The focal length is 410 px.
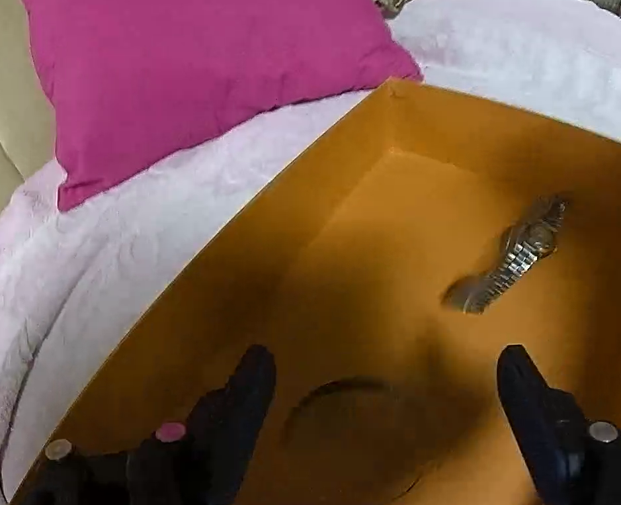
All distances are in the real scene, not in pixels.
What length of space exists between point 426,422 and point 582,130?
183 millimetres

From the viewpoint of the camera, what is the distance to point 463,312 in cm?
19.1

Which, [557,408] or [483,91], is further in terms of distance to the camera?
[483,91]

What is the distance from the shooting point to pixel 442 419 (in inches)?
6.20

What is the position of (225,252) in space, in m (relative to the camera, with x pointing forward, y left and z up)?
(0.182, 0.039, 0.000)

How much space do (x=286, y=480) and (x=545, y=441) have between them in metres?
0.118

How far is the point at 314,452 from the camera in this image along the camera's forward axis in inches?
6.24

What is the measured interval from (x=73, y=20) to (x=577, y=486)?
0.423 metres

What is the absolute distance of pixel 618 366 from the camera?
0.147 meters

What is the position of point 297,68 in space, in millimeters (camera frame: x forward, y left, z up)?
(342, 16, 165)

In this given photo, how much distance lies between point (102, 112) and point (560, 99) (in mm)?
447

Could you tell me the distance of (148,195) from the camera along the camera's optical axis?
1.009 feet

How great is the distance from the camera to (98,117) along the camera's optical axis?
0.962ft

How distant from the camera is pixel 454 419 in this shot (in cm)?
15.6

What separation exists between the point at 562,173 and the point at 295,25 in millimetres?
267

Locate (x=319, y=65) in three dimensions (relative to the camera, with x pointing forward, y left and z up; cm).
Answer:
(35.0, -0.4, 17.3)

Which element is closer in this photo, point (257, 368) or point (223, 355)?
point (257, 368)

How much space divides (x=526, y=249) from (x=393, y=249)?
0.249ft

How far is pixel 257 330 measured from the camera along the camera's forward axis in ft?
0.670

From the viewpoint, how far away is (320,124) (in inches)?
13.57

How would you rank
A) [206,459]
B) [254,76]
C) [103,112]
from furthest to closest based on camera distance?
[254,76] > [103,112] > [206,459]

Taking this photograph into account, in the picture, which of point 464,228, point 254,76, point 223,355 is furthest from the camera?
point 254,76

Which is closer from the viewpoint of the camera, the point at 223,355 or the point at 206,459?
the point at 206,459
